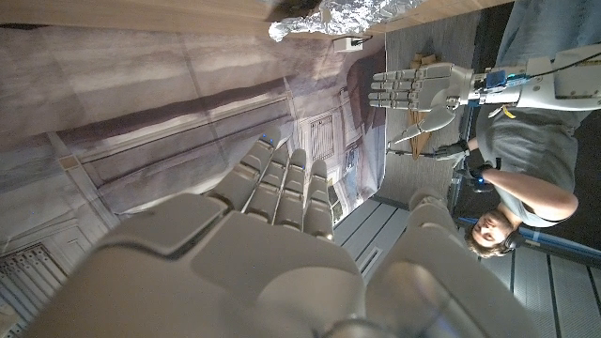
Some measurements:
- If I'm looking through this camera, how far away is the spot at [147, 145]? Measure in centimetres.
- about 52.7 cm
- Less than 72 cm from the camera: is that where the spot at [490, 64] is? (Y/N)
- N
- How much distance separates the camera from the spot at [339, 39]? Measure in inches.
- about 36.6 in
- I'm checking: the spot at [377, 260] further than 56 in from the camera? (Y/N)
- Y
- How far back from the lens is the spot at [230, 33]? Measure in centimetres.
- about 60.7 cm
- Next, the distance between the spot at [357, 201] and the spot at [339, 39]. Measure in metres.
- about 0.796 m
